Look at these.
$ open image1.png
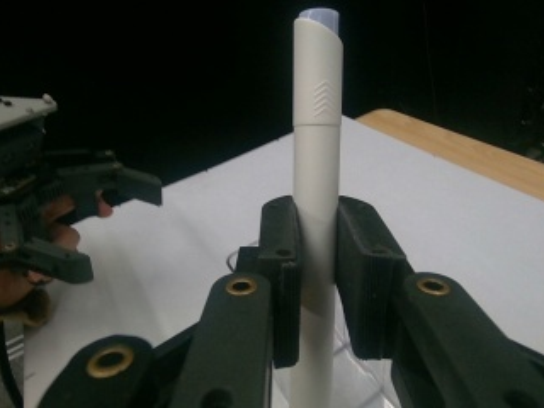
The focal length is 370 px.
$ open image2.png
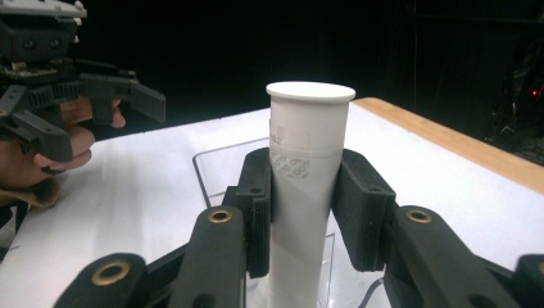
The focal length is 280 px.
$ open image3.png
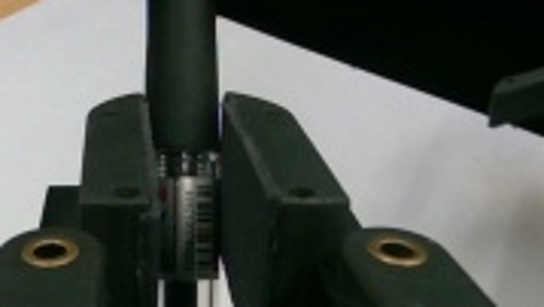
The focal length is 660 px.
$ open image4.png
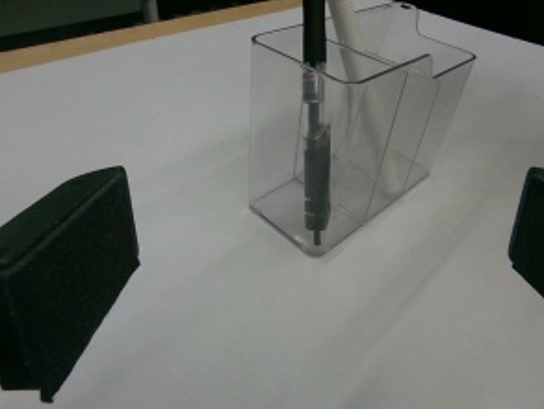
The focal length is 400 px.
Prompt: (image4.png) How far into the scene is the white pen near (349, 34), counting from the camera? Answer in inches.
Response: About 8.8 inches.

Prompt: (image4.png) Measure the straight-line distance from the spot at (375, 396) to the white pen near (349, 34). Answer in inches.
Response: About 7.3 inches.

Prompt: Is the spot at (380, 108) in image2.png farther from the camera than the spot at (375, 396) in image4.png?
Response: Yes.

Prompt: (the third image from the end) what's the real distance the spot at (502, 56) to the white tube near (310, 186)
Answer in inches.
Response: About 63.9 inches.

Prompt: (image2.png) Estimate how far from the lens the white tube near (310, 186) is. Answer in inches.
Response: About 3.5 inches.

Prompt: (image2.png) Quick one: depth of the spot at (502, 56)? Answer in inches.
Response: About 49.3 inches.

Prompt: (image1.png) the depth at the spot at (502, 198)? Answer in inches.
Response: About 15.6 inches.

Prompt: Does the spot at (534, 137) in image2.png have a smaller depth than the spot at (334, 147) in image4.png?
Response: No.

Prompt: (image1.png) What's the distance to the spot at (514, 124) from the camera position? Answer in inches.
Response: About 58.3 inches.

